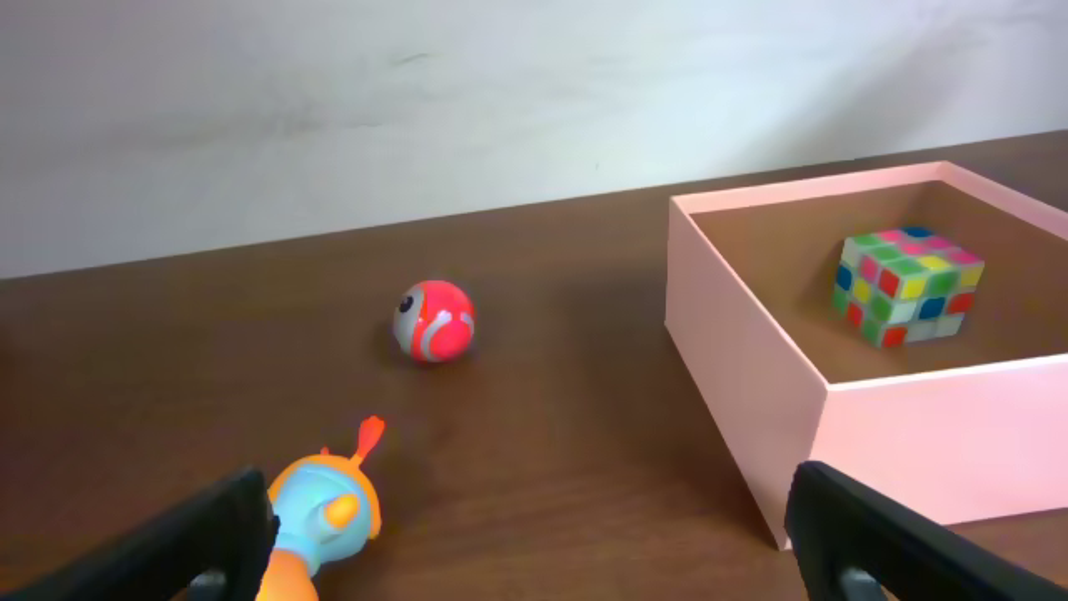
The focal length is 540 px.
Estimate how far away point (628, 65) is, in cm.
56.5
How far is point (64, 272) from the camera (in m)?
0.611
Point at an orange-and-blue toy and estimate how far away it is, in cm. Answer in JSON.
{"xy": [326, 511], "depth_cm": 24.6}
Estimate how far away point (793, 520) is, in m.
0.095
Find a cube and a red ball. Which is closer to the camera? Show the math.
Cube: at (910, 286), depth ≈ 33.2 cm
Red ball: at (433, 321), depth ≈ 37.5 cm
Comparison: 33.2 < 37.5
Closer to the camera: cube
